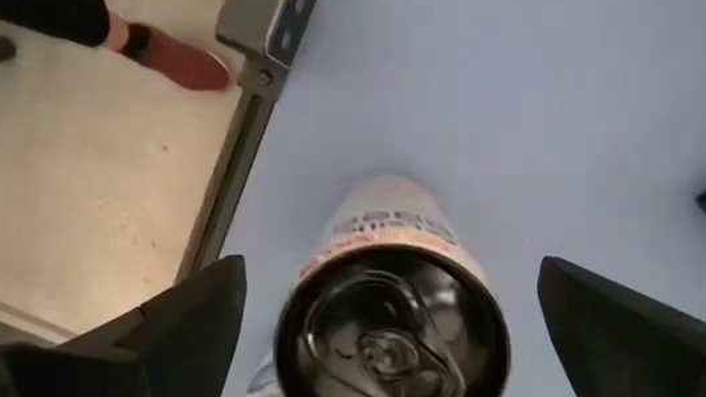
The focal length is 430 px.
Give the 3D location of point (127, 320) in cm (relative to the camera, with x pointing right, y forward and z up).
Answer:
(-3.6, 6.9, -2.0)

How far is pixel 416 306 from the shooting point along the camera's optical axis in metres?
0.098

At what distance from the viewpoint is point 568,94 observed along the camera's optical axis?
0.742 ft

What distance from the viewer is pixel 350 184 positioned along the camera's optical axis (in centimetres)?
24.0

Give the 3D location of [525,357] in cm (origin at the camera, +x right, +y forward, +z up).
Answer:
(10.0, 24.5, -9.3)

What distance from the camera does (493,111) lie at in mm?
230

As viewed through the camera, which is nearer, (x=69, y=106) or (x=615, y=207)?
(x=615, y=207)

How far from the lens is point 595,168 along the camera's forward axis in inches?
9.05

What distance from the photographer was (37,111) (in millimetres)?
971

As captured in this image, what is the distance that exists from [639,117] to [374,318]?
0.676 feet

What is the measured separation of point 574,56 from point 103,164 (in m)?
1.023

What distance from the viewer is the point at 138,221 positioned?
3.273ft

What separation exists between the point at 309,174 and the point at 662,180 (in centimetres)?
19.2

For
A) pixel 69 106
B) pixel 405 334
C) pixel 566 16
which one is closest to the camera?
pixel 405 334

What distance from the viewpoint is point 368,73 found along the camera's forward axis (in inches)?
9.14

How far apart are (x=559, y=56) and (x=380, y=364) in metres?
0.197

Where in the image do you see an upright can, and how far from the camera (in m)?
(390, 331), 0.098 m

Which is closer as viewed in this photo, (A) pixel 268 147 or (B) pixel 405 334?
(B) pixel 405 334
